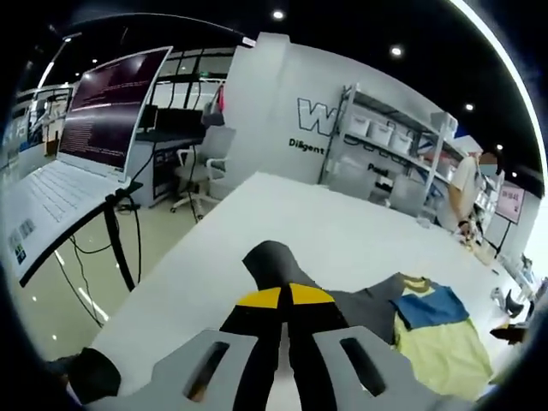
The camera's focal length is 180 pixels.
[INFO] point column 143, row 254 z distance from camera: 110.6 cm.
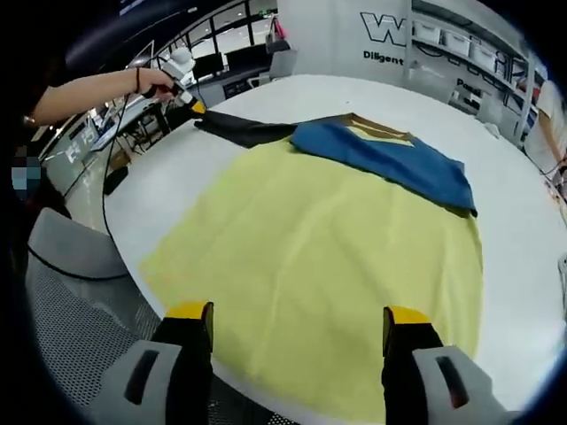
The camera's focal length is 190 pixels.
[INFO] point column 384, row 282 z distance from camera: 13.9 cm.
